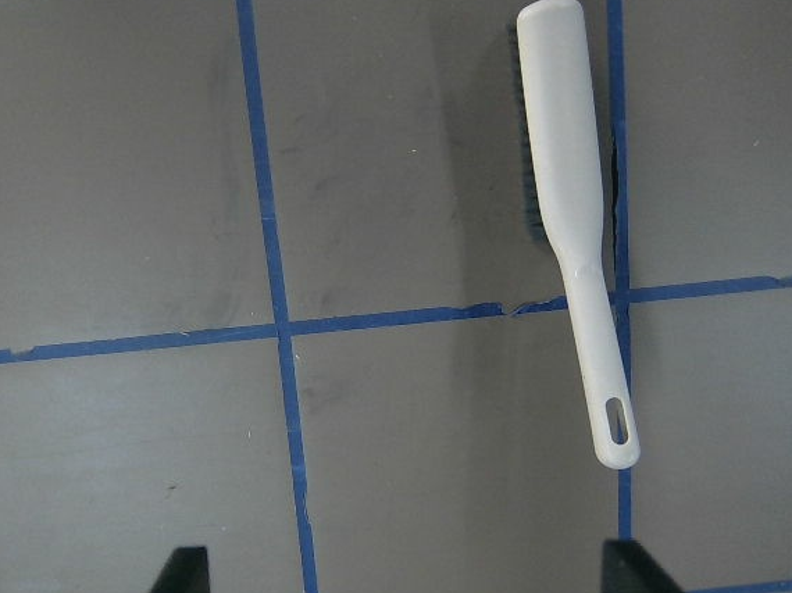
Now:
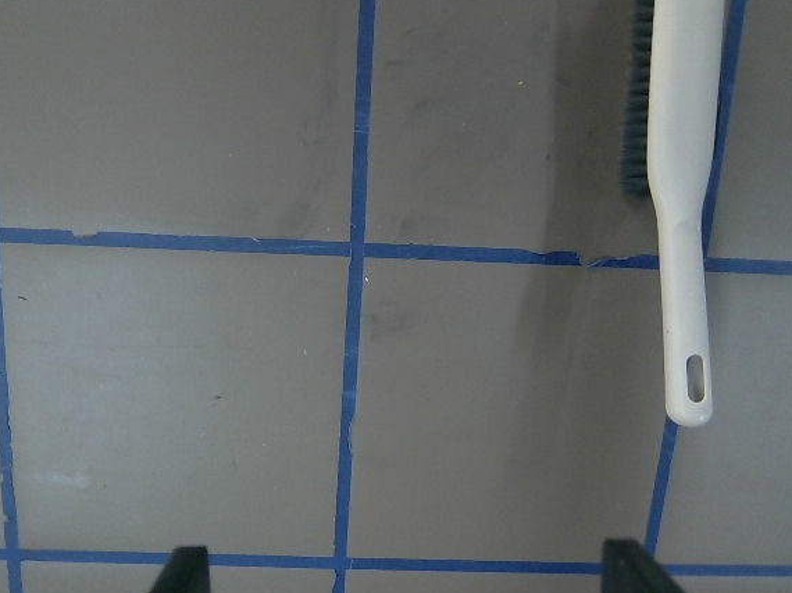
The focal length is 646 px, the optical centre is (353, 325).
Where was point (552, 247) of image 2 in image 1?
[473, 301]
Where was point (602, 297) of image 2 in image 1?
[531, 342]
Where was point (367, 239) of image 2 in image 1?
[291, 318]
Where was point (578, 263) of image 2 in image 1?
[501, 312]
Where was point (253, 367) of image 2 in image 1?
[201, 454]
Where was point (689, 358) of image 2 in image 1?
[608, 402]
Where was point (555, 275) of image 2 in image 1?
[480, 327]
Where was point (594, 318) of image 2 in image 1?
[526, 363]
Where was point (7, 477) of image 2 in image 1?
out of view
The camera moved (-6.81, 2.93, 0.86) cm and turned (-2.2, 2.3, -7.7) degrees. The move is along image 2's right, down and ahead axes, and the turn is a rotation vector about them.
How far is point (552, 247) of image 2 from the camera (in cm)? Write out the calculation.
Same point in image 1: (473, 301)
Lens distortion: small
With the camera's turn undone = (473, 301) rotated by (2.2, -2.3, 7.7) degrees = (450, 291)
Parallax in x = 450 - 552 = -102 px
Pixels from centre = 450 - 353 = 97 px
Depth = (focal length · move right - pixels from centre · move ahead) / parallax = (646 · (-6.81) - 97 · 0.86) / (-102) = (-4399.26 - 83.42) / (-102) = -4482.68 / (-102) = 43.9 cm
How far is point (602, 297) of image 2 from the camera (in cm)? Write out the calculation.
Same point in image 1: (531, 342)
Lens distortion: small
With the camera's turn undone = (531, 342) rotated by (2.2, -2.3, 7.7) degrees = (501, 339)
Parallax in x = 501 - 602 = -101 px
Pixels from centre = 501 - 353 = 148 px
Depth = (focal length · move right - pixels from centre · move ahead) / parallax = (646 · (-6.81) - 148 · 0.86) / (-101) = (-4399.26 - 127.28) / (-101) = -4526.54 / (-101) = 44.8 cm
